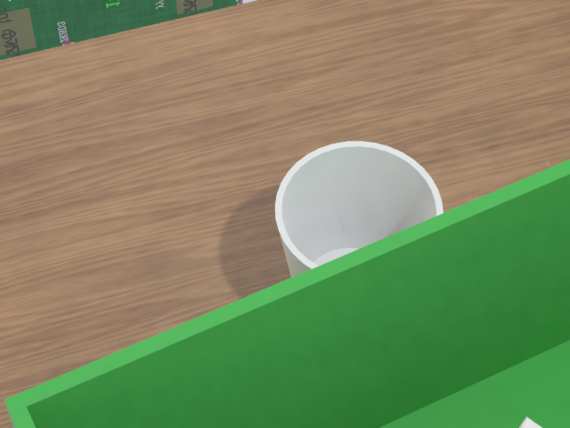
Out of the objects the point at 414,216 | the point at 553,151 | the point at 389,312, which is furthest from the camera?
the point at 553,151

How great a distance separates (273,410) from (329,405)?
34 mm

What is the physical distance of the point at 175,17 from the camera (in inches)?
70.92

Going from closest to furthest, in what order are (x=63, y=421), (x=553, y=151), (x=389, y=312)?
1. (x=63, y=421)
2. (x=389, y=312)
3. (x=553, y=151)

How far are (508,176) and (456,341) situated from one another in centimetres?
15.0

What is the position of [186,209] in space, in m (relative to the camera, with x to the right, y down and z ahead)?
(-0.051, -0.003, 0.793)

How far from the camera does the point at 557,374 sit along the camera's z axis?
29.21 inches

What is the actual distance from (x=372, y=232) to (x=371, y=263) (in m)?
0.18

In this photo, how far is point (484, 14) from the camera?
2.844 feet

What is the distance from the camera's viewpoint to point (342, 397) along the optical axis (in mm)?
674

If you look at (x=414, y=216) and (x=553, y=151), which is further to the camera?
(x=553, y=151)

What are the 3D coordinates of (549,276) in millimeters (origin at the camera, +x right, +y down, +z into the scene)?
(117, 28, 676)

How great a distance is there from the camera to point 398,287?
0.61m

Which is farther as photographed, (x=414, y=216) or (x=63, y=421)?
(x=414, y=216)

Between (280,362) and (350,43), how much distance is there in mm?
287

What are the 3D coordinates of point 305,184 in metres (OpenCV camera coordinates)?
(0.010, -0.014, 0.727)

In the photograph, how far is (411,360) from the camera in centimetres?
67.8

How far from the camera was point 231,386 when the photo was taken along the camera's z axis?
2.007 ft

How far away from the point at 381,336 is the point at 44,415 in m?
0.15

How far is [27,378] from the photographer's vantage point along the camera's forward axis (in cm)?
73.9

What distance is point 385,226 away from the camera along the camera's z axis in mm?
757

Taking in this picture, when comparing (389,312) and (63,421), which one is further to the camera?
(389,312)

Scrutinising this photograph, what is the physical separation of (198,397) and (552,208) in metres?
0.16
